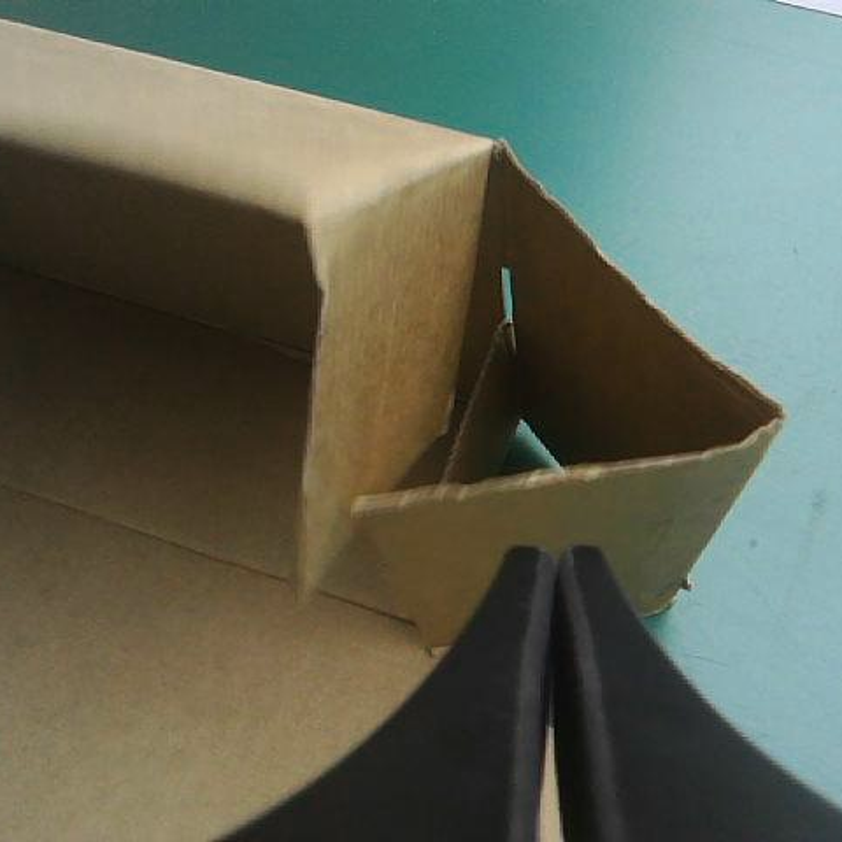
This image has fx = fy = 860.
Please say whether the box near [262, 378] lies to the right of the robot's hand. no
Approach-axis distance from fingertips to the box near [262, 378], please. 272 millimeters
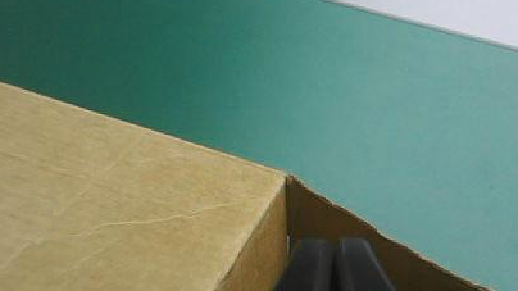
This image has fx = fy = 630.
Please say whether the box near [99, 253] lies to the right of the robot's hand. no
Approach-axis distance from fingertips to the box near [99, 253], please. 70 millimeters
